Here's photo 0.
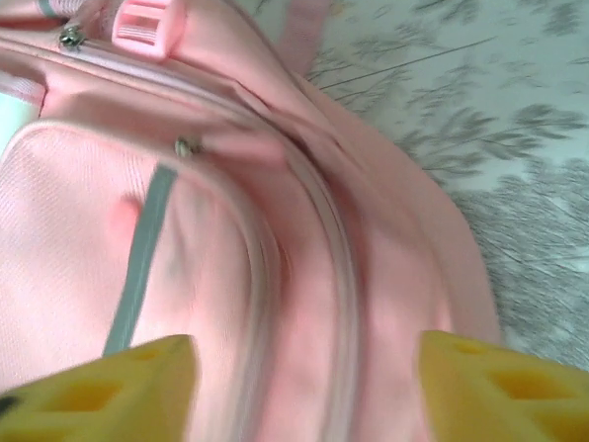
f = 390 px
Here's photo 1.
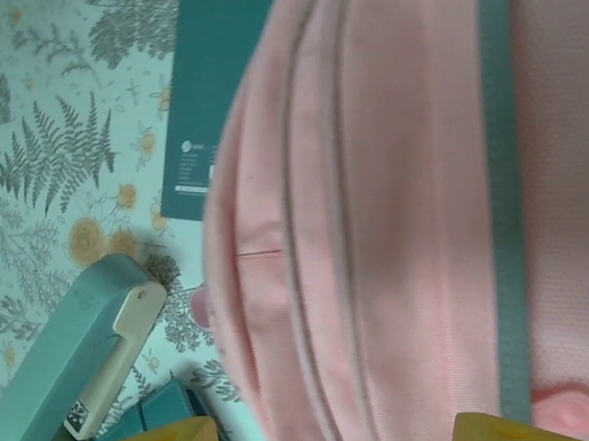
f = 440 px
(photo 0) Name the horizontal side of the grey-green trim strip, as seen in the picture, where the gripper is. right
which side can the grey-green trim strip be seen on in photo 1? right
